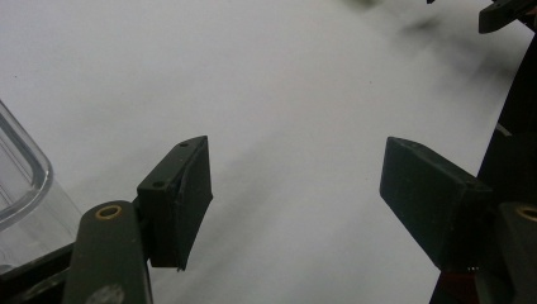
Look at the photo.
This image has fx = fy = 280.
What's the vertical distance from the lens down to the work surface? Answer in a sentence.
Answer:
The camera is 14.7 cm above the work surface.
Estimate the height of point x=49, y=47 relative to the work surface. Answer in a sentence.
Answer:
Point x=49, y=47 is 0.0 cm above the work surface.
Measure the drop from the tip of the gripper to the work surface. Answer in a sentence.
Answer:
To bring its tips level with the work surface, the hand must descend 5.6 cm.
